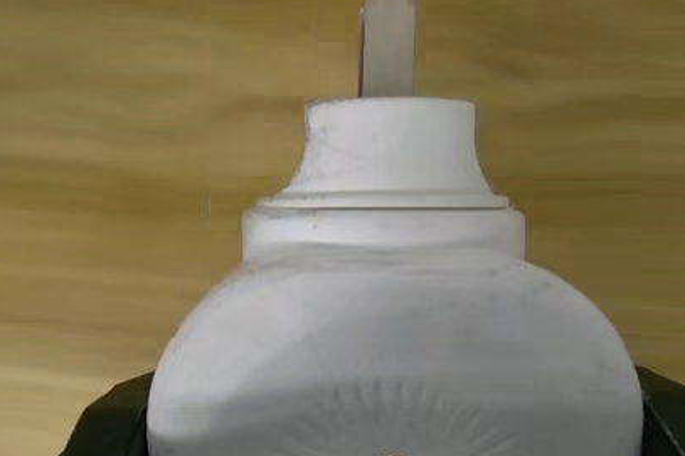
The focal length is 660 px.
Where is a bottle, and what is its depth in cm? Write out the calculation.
Pixel: (394, 416)
Opposite edges: (150, 404), (640, 404)
Span in the image = 640 - 150 = 490 px
Real span ≈ 5.6 cm
Depth = focal length * real span / span in the image = 660 * 5.6 / 490 = 7.5 cm
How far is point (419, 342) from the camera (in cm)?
7.0
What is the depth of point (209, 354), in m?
0.072
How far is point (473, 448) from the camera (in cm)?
7.2
